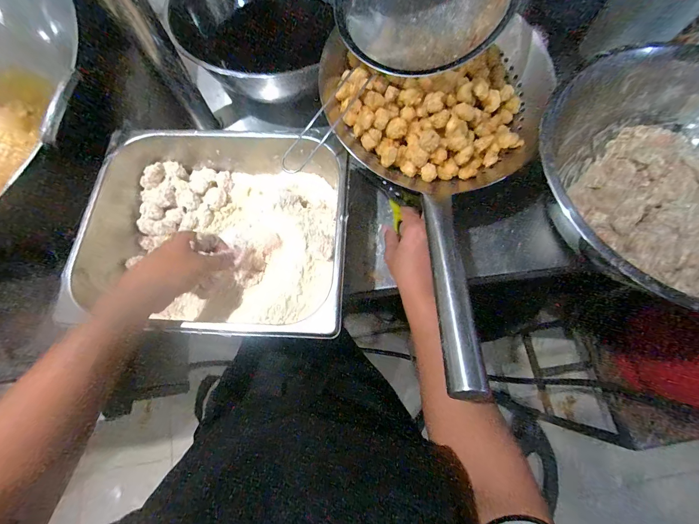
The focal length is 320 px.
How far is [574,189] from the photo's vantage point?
1.548 feet

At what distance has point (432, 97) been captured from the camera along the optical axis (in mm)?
388

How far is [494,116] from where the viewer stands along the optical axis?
0.423 m

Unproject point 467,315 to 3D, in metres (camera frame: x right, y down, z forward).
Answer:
(0.102, 0.046, 0.276)

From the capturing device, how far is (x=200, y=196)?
46.8 cm

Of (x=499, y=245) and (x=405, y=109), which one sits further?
(x=499, y=245)

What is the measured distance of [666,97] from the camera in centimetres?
44.5

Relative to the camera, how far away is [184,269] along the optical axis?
0.317m

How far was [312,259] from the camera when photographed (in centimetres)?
39.4

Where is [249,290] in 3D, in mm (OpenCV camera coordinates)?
(-123, 35, 397)

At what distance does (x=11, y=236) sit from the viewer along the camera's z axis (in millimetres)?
545

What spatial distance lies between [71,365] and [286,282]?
0.203m

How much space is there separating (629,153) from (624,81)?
0.318ft

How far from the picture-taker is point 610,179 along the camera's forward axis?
455 mm

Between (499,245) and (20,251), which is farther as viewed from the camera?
(20,251)

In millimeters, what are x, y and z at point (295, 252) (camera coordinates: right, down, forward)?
(-66, -11, 393)

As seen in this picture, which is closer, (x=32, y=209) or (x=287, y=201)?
(x=287, y=201)

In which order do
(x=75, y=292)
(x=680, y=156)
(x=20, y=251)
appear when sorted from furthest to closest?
1. (x=20, y=251)
2. (x=680, y=156)
3. (x=75, y=292)

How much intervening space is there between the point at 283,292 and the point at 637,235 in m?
0.437

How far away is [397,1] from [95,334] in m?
0.526

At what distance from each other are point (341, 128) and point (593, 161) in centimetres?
38.5

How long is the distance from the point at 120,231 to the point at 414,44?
47.1 cm

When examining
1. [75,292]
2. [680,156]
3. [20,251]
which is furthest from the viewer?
[20,251]
